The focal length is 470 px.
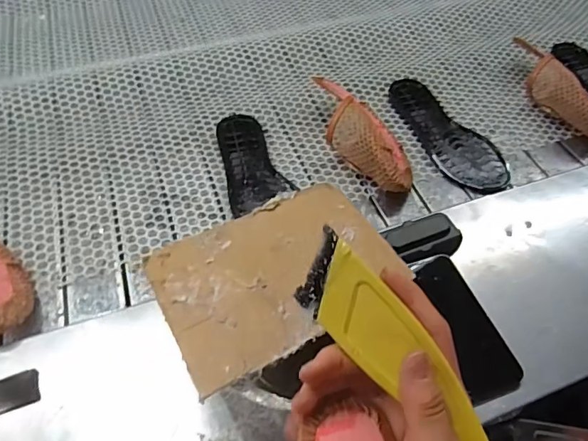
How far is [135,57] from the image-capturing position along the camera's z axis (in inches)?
32.38

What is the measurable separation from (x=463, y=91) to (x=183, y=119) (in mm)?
451

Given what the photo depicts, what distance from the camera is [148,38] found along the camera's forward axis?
85.8 centimetres

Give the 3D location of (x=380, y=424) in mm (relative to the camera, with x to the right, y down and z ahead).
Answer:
(53, 124, 282)

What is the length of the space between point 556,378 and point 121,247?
0.506 metres

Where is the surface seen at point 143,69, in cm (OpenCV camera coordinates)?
(-24.6, -25.0, 80.1)

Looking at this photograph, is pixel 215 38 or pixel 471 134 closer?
pixel 471 134

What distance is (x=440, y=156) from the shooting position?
26.32 inches

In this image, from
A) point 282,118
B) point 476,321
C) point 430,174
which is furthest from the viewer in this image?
point 282,118

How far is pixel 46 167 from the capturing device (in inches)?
26.73

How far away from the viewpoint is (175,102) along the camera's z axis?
762 mm

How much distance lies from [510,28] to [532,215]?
0.463 m

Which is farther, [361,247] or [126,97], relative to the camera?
[126,97]

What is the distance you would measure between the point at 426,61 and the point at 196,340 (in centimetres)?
62.7

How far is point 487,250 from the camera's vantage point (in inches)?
21.59

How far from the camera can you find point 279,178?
650 mm

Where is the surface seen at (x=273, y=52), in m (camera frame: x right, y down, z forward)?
(-0.035, -0.291, 0.824)

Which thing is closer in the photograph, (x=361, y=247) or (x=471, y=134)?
(x=361, y=247)

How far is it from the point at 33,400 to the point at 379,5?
0.851 metres

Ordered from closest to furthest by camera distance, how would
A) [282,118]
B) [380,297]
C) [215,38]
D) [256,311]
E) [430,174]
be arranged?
1. [380,297]
2. [256,311]
3. [430,174]
4. [282,118]
5. [215,38]

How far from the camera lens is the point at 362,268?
28.5 cm

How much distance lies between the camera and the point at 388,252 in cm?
45.5

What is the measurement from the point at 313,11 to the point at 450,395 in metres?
0.823
